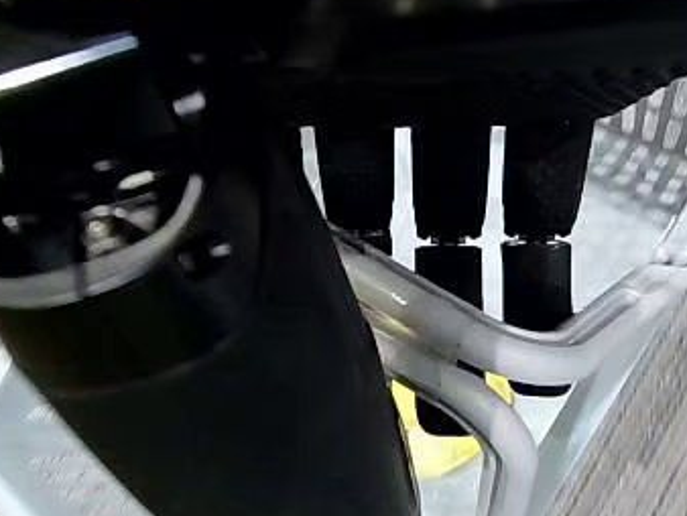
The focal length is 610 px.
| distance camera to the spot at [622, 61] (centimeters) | 6.1 |
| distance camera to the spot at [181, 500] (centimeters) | 7.6 |
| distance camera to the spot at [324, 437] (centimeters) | 7.6 |
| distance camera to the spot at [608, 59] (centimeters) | 6.1 |
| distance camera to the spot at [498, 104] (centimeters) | 7.3 |
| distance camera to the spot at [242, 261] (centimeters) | 6.2 |
